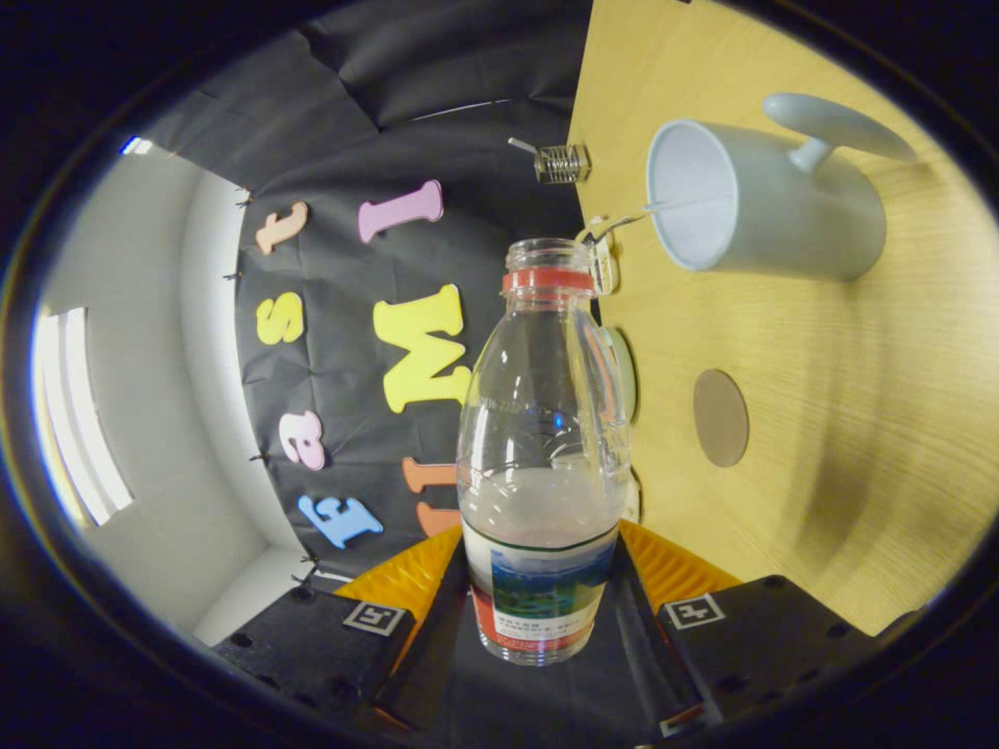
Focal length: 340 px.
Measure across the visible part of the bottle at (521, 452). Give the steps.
Real size ~ 5.3 cm
Edge pixels: (457, 452), (629, 452)
Size in pixels = 629 - 457 = 172 px
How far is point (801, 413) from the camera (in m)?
0.164
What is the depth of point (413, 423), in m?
0.952
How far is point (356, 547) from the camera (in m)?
1.106
